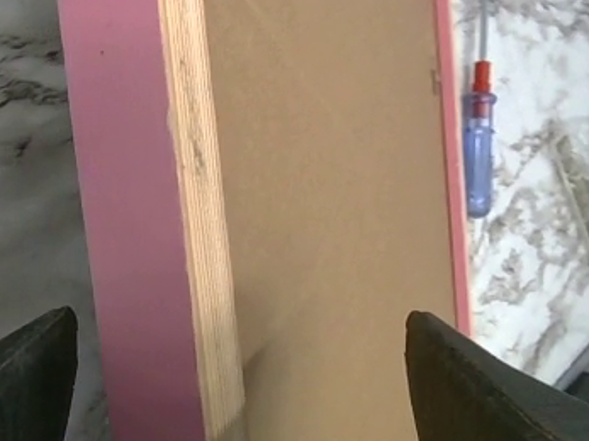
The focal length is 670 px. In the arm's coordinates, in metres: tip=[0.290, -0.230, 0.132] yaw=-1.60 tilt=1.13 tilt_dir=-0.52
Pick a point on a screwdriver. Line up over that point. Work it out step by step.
Screwdriver: at (481, 99)
Spot straight below the gripper: (228, 325)
Gap right in the image ≈ 0.304 m
Gap up in the image ≈ 0.128 m
Image right, in the arm's axes = (cos(yaw), sin(yaw)) = (cos(-1.60), sin(-1.60)) = (-0.029, -1.000)
Image up, in the arm's axes = (-sin(yaw), cos(yaw)) = (1.000, -0.029)
Move = gap right × image right + gap up × image up = 0.304 × (-0.029, -1.000) + 0.128 × (1.000, -0.029) = (0.119, -0.308) m
Goal = tip + move = (0.290, -0.230) + (0.119, -0.308) = (0.409, -0.538) m
Length of the move = √(0.119² + (-0.308)²) = 0.330 m
Lined up before moving (within 0.02 m)? 0.330 ≥ 0.02, so no
